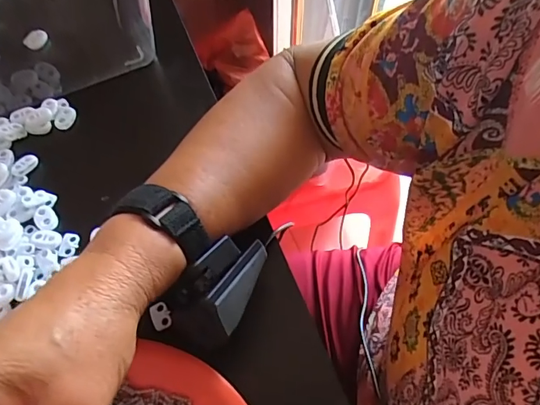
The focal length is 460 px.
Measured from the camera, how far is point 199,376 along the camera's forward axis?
0.891 feet

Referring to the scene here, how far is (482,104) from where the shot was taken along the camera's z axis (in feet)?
0.74

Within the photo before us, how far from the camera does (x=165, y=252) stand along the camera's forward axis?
0.796 feet

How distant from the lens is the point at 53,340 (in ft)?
0.62

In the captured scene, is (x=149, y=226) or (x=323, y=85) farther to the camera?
(x=323, y=85)

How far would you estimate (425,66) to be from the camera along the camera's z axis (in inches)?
9.77

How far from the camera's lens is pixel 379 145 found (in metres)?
0.30

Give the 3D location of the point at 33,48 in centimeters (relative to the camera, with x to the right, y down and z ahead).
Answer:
(-22.8, -14.9, 43.6)

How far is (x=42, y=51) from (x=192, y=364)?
0.34 meters

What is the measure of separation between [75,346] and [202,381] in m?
0.10

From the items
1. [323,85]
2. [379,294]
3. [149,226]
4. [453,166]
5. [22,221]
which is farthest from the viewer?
[379,294]

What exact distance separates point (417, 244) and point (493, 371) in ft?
0.47

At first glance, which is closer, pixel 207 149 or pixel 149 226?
pixel 149 226

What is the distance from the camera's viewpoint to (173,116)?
0.43 meters

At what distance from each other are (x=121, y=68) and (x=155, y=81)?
38 mm

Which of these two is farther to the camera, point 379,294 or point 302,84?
point 379,294

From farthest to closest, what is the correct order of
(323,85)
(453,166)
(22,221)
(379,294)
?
1. (379,294)
2. (22,221)
3. (323,85)
4. (453,166)

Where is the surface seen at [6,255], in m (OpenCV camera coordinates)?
(-0.192, 0.039, 0.327)

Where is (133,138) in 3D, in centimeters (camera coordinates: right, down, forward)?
(-13.3, -6.2, 44.3)

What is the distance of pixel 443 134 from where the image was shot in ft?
0.84

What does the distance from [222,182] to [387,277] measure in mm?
282

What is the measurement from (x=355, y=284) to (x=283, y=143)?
0.24 metres

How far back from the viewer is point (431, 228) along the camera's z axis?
1.129 feet
